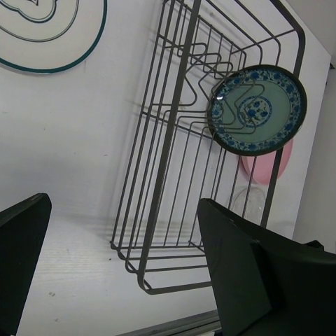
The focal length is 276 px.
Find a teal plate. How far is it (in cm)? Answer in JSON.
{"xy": [257, 110], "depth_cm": 44.5}
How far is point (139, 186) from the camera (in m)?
0.417
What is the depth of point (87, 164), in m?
0.360
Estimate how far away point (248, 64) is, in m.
0.541
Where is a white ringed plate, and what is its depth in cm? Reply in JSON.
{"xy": [22, 28], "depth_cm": 28.8}
